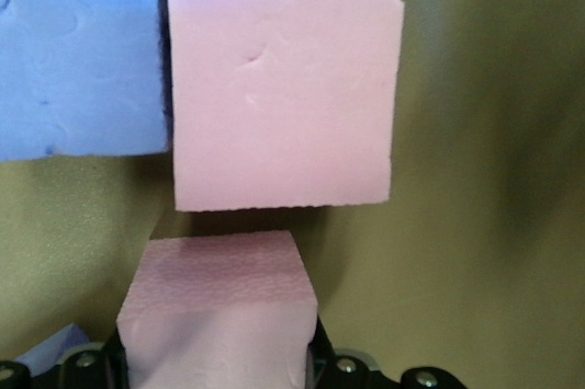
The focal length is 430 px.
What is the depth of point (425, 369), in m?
0.109
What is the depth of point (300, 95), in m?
0.110
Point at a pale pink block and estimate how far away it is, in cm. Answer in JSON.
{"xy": [216, 320], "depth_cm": 12.2}
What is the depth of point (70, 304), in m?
0.179
